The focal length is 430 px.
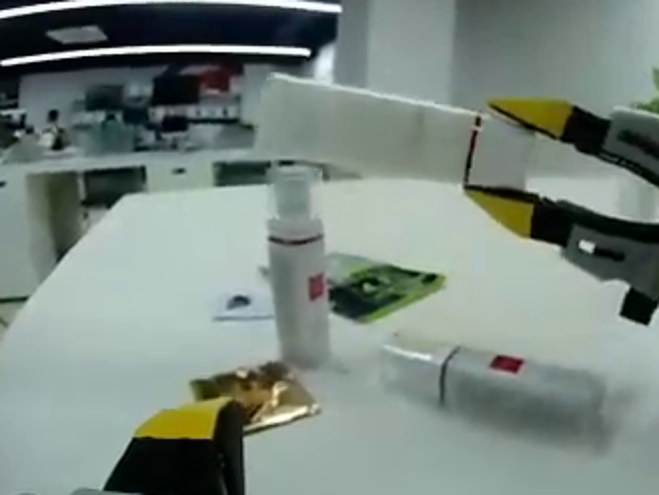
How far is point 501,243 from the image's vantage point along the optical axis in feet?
1.746

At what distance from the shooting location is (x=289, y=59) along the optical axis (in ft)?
17.330

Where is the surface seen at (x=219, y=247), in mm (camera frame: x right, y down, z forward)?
(-144, 2, 538)

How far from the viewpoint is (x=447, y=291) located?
380 mm

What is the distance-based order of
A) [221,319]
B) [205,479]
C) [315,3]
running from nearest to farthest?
[205,479] → [221,319] → [315,3]

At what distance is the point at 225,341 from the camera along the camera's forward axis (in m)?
0.300

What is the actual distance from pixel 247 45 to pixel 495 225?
5.412 metres

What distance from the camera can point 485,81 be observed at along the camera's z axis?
3.470 m

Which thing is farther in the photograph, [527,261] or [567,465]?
[527,261]

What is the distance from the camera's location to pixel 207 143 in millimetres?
4992

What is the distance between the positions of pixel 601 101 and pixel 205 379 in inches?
116.83

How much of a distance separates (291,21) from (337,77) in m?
2.494

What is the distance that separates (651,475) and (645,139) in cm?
17.0

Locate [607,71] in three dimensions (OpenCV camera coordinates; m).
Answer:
(1.804, -1.190, 2.200)

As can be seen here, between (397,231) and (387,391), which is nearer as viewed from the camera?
(387,391)

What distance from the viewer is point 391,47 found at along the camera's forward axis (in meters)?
2.750

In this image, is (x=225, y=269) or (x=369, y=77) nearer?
(x=225, y=269)

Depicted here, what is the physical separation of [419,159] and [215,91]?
5339 millimetres

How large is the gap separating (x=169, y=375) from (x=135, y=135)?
5.373 metres

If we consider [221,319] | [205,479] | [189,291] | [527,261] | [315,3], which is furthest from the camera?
[315,3]

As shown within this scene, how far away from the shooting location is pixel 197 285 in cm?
41.0

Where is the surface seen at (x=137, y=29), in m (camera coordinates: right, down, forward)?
(-2.761, -2.682, 4.688)

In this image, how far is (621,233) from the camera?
186 millimetres
